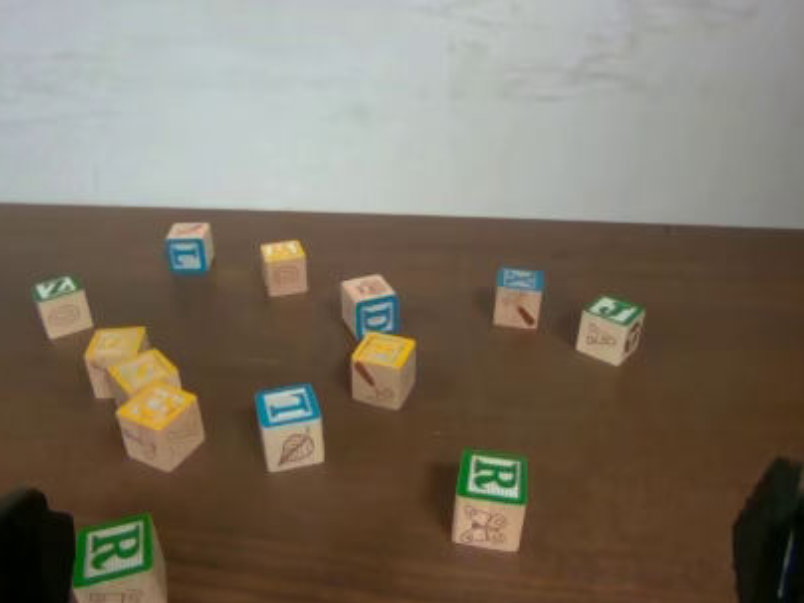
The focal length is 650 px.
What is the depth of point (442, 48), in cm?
54.9
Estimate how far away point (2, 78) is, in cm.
59.9
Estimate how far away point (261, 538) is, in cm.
29.9
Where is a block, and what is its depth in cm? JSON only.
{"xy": [488, 520], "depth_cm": 28.5}
